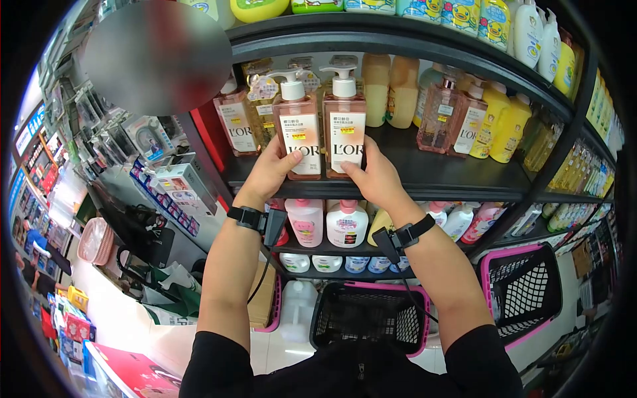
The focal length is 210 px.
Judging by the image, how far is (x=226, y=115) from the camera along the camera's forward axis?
38.2 cm

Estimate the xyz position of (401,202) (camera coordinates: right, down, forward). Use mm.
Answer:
(137, 11, 325)

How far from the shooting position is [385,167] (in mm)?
345

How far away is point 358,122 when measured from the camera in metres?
0.31

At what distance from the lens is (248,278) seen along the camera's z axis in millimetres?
327

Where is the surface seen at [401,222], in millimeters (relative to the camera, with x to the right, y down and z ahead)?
(136, 44, 320)

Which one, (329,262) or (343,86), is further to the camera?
(329,262)

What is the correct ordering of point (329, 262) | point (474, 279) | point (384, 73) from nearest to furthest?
point (474, 279)
point (384, 73)
point (329, 262)

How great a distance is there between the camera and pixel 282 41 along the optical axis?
0.20 m

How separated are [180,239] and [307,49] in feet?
3.44

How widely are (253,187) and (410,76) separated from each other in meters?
0.43

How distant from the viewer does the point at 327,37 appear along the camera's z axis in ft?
0.65

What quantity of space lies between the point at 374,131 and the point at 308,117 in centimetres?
28.6

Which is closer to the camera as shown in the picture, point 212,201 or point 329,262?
point 212,201

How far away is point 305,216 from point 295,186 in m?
0.14

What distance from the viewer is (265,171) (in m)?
0.35

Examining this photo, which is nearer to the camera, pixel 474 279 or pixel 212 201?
pixel 474 279

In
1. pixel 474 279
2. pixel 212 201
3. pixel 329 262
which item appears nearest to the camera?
pixel 474 279

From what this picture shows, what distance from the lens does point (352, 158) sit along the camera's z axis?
1.191ft

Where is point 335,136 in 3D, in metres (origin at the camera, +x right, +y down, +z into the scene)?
(0.027, -0.098, 0.331)

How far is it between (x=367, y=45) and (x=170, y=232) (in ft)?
3.48

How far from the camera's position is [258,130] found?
420 millimetres

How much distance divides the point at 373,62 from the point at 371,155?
0.767ft
